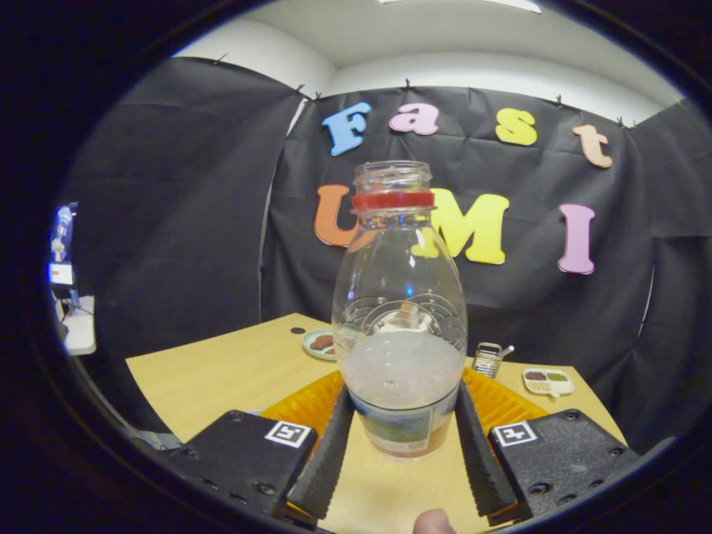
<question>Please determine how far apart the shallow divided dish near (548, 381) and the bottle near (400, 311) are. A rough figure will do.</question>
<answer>0.69 m.</answer>
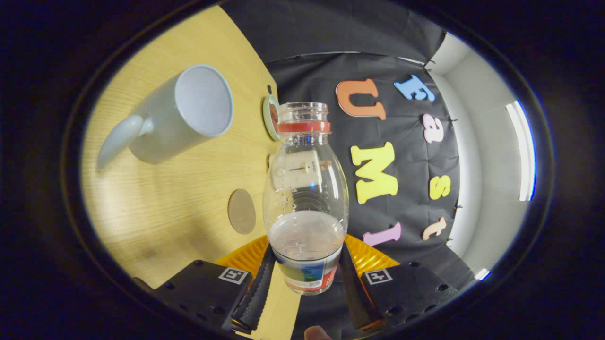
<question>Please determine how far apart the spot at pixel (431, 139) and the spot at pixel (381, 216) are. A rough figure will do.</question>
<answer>0.77 m.</answer>
